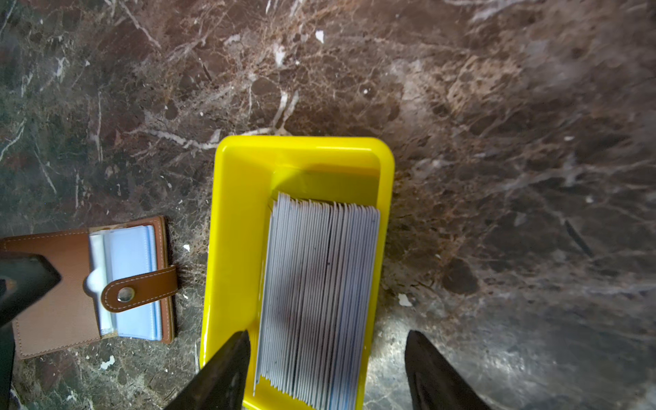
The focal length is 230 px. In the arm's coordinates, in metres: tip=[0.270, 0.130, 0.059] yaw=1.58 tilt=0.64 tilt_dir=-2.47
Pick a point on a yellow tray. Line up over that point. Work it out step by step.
Yellow tray: pixel (251, 167)
Going straight down, the gripper lands at: (326, 340)
Gap right in the image ≈ -0.056 m
Gap up in the image ≈ 0.077 m
Image right, in the arm's axes = (cos(yaw), sin(yaw)) = (cos(1.58), sin(1.58)) = (-0.009, 1.000)
Image up, in the arm's axes = (-sin(yaw), cos(yaw)) = (-1.000, -0.009)
Move = gap right · image right + gap up · image up = -0.056 · (-0.009, 1.000) + 0.077 · (-1.000, -0.009) = (-0.076, -0.057) m
Goal = tip + move = (0.270, 0.130) + (-0.076, -0.057) = (0.194, 0.073) m
Length of the move = √((-0.076)² + (-0.057)²) = 0.095 m
Lined up before the move (within 0.02 m)? 0.095 ≥ 0.02, so no
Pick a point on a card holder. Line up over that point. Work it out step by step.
Card holder: pixel (58, 323)
Going straight down, the gripper lands at: (326, 340)
Gap right in the image ≈ -0.279 m
Gap up in the image ≈ -0.042 m (as if seen from straight overhead; perspective puts the point's pixel above the landing spot)
Image right, in the arm's axes = (cos(yaw), sin(yaw)) = (cos(1.58), sin(1.58)) = (-0.009, 1.000)
Image up, in the arm's axes = (-sin(yaw), cos(yaw)) = (-1.000, -0.009)
Move = gap right · image right + gap up · image up = -0.279 · (-0.009, 1.000) + (-0.042) · (-1.000, -0.009) = (0.045, -0.279) m
Goal = tip + move = (0.270, 0.130) + (0.045, -0.279) = (0.315, -0.149) m
Length of the move = √(0.045² + (-0.279)²) = 0.283 m
Lined up before the move (within 0.02 m)? 0.283 ≥ 0.02, so no
